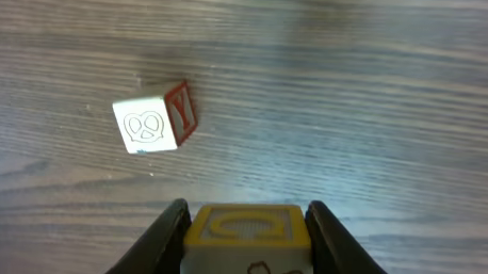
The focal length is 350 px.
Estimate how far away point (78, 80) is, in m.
0.215
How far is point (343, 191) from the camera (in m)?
0.196
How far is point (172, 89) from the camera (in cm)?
18.2
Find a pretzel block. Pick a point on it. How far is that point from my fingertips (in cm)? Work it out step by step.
Where the fingertips would meet: pixel (245, 220), depth ≈ 9.5 cm
Pretzel block: pixel (156, 116), depth ≈ 17.3 cm
Ahead = object depth - fingertip depth = 17.3 - 9.5 = 7.8 cm
Right of the fingertips ≈ -4.5 cm
Down from the fingertips ≈ -2.3 cm
Straight-line distance = sqrt(ahead^2 + right^2 + down^2) = sqrt(7.8^2 + (-4.5)^2 + (-2.3)^2) = 9.3 cm
